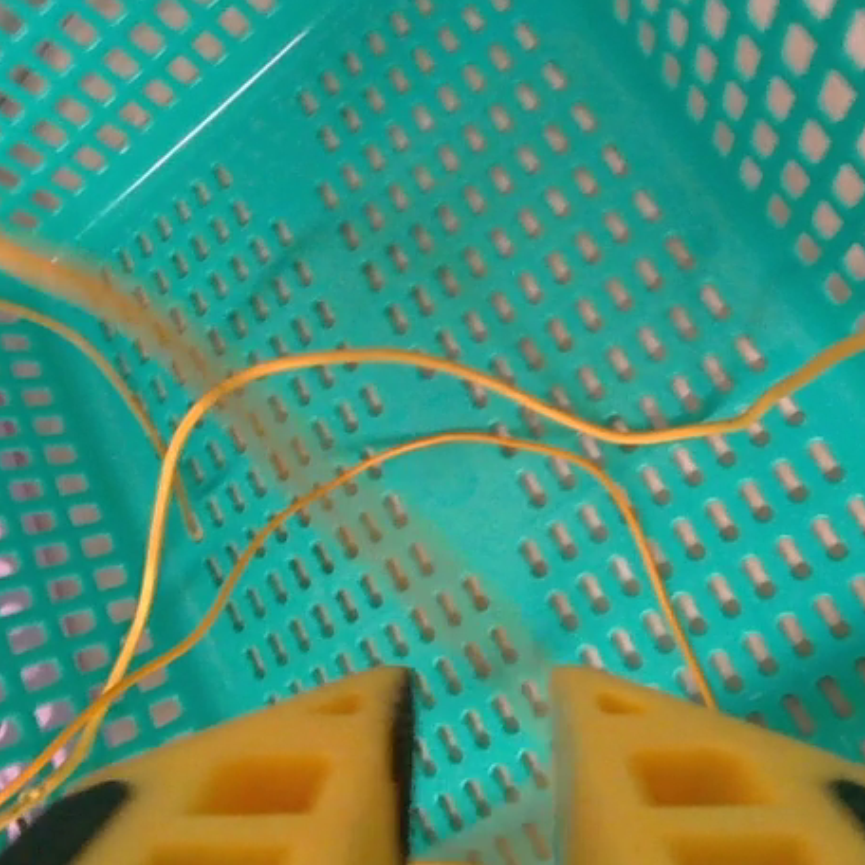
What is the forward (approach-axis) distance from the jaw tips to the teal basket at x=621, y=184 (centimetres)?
Close to 12.8 cm.
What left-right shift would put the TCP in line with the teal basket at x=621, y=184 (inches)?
Roughly 1.4 in to the right for the teal basket at x=621, y=184.
